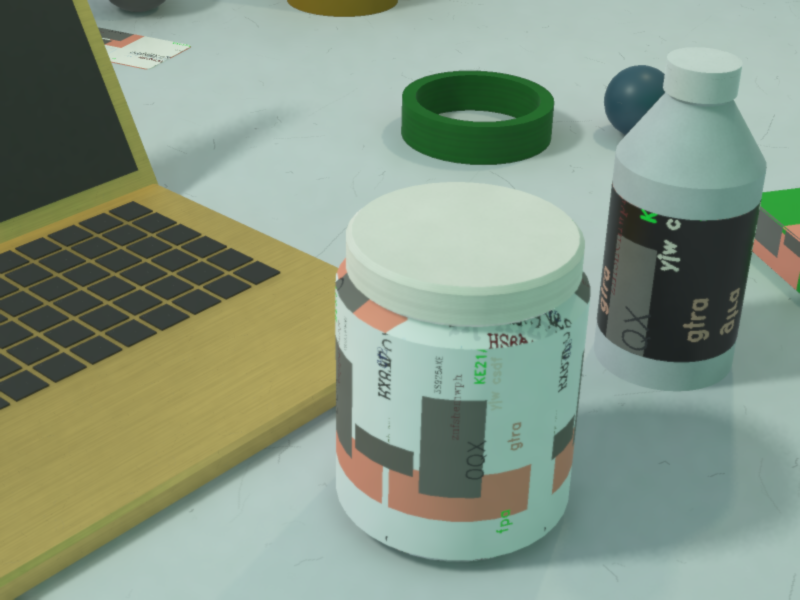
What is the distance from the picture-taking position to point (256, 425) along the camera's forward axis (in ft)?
1.742

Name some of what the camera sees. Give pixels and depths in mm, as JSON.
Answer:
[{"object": "bottle", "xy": [681, 230], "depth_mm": 541}]

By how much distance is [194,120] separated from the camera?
0.830 meters

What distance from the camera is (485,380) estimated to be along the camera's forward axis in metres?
0.435

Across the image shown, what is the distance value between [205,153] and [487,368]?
397 mm

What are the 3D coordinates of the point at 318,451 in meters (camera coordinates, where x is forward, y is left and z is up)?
(0.537, 0.033, -0.061)

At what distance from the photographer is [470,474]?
0.454 meters

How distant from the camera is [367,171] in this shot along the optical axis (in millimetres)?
770

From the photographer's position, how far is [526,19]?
1.015 meters

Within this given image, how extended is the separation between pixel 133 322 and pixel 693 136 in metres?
0.256

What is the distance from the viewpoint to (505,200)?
47.8 centimetres

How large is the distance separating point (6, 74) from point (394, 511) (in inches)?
13.25

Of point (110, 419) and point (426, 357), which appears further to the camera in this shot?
point (110, 419)

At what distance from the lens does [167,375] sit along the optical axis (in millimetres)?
560

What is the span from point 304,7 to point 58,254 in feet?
1.411

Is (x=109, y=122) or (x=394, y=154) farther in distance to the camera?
(x=394, y=154)

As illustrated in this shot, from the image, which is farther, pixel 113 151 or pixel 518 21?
pixel 518 21

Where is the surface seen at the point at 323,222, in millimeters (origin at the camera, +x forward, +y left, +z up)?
(713, 41, 41)
